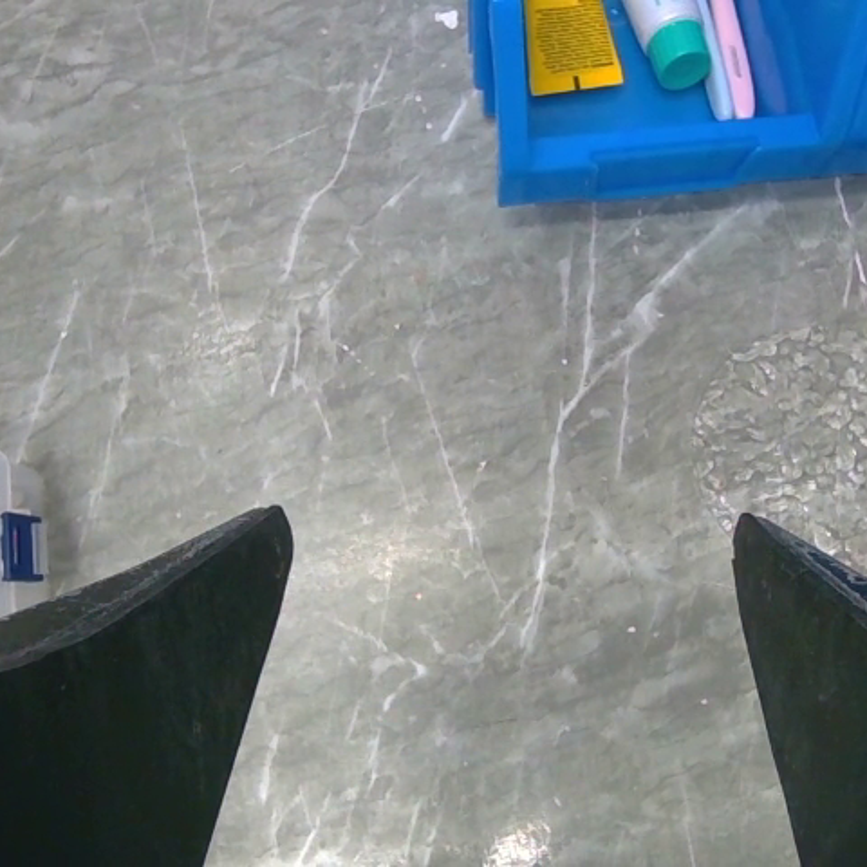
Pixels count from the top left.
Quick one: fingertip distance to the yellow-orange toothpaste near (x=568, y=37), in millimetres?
About 321 millimetres.
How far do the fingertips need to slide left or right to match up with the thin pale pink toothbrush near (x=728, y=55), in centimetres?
Right 9.6 centimetres.
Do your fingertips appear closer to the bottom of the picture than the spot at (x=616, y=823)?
No.
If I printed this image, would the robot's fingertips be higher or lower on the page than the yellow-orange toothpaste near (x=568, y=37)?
Lower.
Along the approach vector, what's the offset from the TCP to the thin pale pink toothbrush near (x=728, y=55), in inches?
About 12.2 inches.
